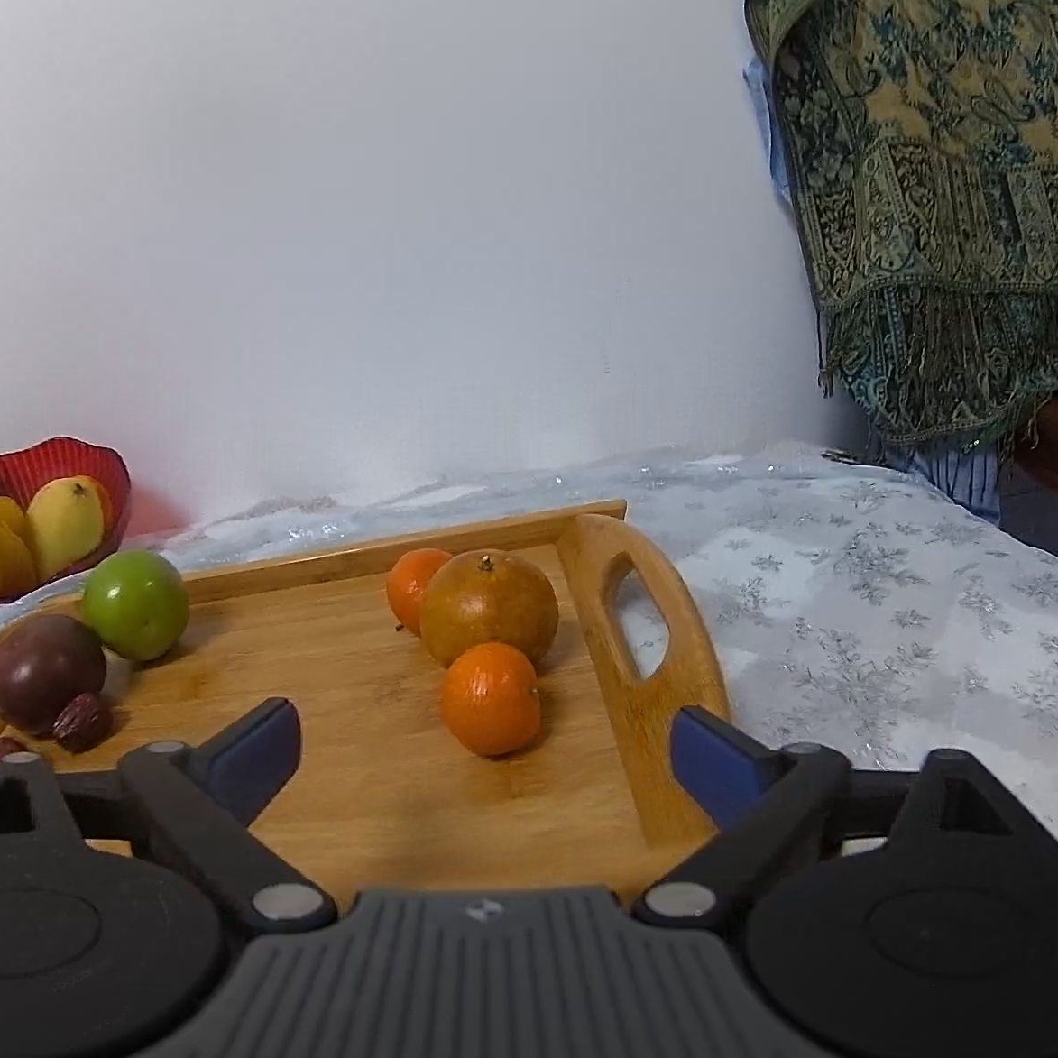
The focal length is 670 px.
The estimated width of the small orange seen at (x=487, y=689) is 3.2 centimeters.
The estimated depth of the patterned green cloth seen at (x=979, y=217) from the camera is 47.4 centimeters.
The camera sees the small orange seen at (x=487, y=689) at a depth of 20.8 centimeters.
